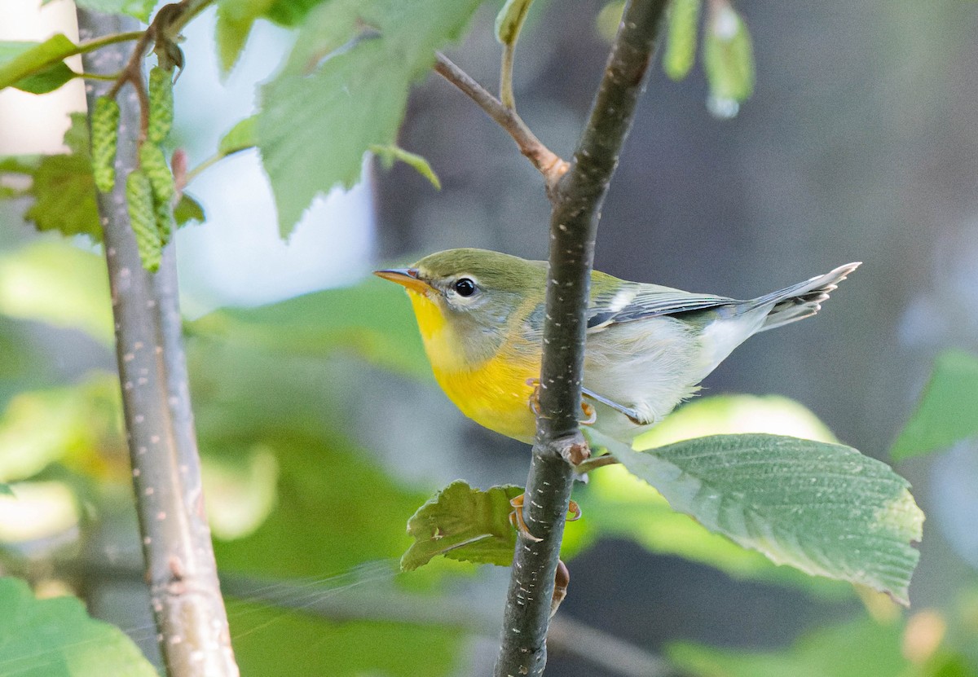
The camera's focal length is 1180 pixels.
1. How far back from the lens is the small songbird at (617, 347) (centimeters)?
approximately 26.1 cm
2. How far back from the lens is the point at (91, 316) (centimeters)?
approximately 29.8 cm
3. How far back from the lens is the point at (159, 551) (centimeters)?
approximately 19.5 cm
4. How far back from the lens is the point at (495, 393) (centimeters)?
approximately 24.0 cm
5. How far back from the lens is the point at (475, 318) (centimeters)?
approximately 25.9 cm
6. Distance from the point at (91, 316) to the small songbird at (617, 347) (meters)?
approximately 0.134 m
